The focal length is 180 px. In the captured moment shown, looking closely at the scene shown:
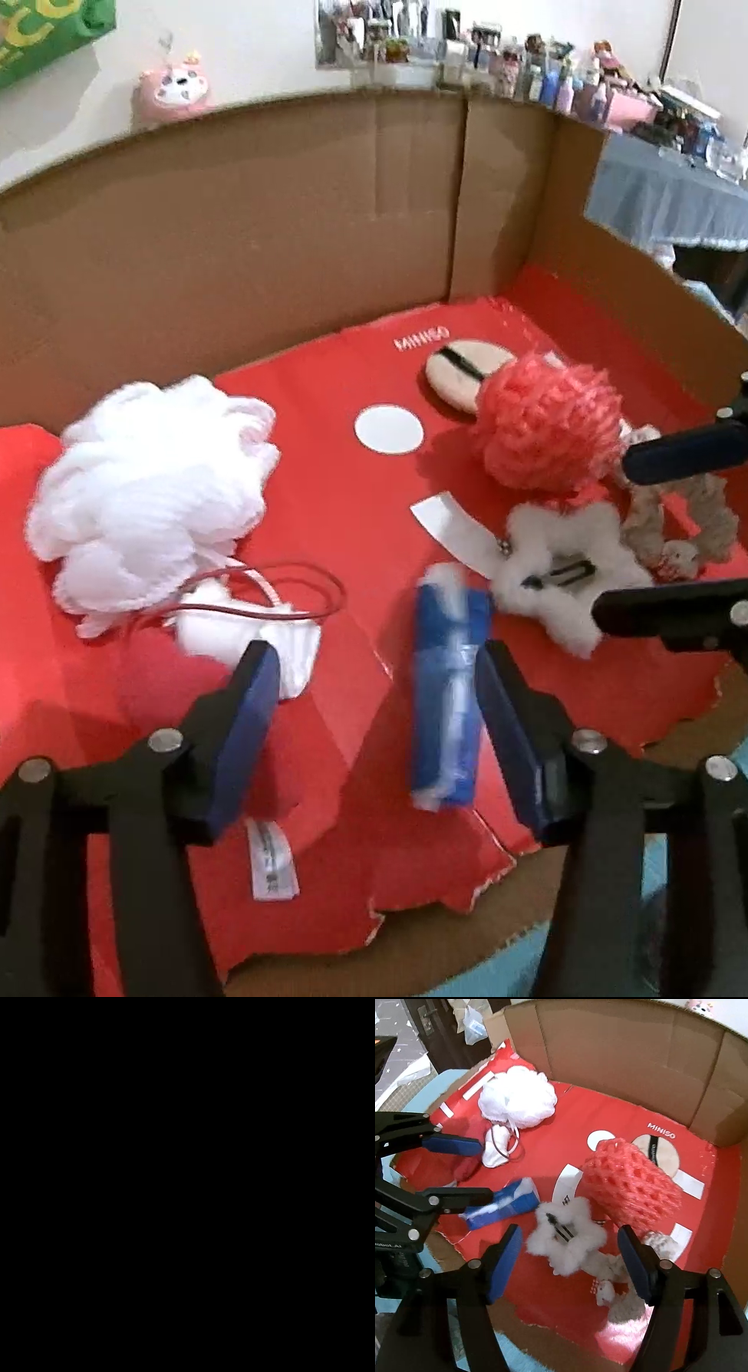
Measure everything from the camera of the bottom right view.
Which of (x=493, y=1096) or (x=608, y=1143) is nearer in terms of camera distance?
(x=608, y=1143)

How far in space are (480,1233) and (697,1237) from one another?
8.13 inches

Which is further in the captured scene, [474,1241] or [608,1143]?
[474,1241]

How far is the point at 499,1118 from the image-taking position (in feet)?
0.593

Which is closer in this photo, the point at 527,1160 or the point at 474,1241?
the point at 474,1241

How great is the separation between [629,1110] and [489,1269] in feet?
0.712

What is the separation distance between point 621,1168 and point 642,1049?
0.138 meters

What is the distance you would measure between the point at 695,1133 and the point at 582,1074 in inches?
6.55

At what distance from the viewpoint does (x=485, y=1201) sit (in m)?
0.131

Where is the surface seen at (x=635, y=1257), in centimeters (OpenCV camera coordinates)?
(3.7, 3.7, 8.2)

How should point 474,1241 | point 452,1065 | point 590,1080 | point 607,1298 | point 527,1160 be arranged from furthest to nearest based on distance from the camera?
point 452,1065 > point 590,1080 > point 527,1160 > point 474,1241 > point 607,1298

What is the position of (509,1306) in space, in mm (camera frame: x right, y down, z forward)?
(-42, 96, 118)

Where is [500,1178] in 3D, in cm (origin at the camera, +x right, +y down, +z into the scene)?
(-6.4, -0.7, 18.5)

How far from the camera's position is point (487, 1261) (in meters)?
0.077

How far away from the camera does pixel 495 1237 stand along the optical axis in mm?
159

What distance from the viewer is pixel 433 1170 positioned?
199mm

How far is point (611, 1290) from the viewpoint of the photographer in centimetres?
11.1

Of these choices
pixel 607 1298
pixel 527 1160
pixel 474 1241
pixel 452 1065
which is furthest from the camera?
pixel 452 1065

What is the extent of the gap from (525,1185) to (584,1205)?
0.053 metres

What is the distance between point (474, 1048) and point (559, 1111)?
54.77 inches

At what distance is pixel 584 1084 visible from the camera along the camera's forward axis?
0.743ft

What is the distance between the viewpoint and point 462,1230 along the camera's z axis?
16.2 centimetres

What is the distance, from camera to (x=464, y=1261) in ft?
0.450
